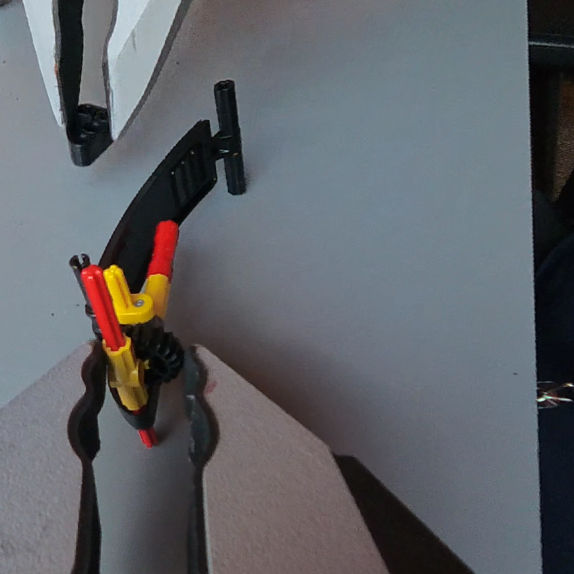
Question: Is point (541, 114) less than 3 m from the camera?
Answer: Yes

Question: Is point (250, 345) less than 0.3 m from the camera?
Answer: Yes

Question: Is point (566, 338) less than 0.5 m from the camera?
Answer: Yes

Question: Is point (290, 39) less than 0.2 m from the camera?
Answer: No

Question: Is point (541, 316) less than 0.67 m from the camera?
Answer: Yes

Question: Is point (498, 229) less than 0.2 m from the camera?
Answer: No

